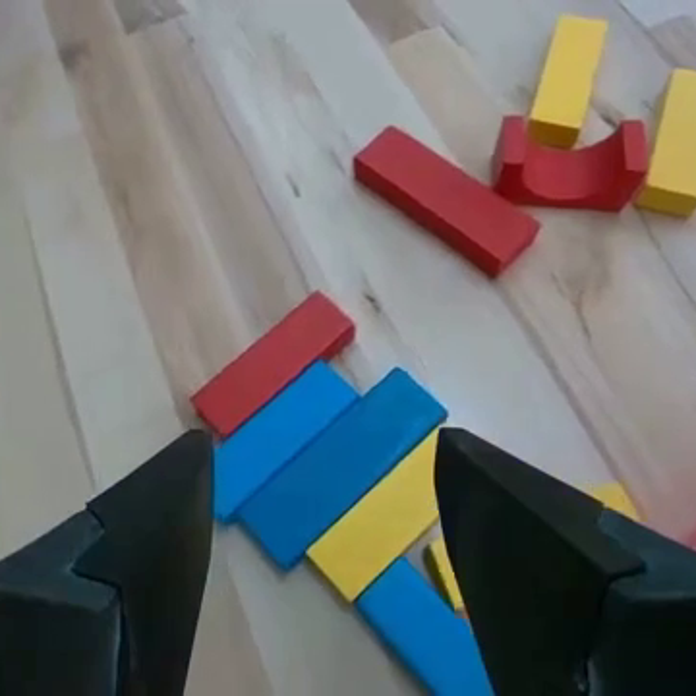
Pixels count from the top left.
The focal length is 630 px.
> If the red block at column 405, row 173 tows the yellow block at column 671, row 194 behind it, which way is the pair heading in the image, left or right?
left
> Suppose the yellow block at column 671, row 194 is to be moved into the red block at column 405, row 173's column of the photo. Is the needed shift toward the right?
no
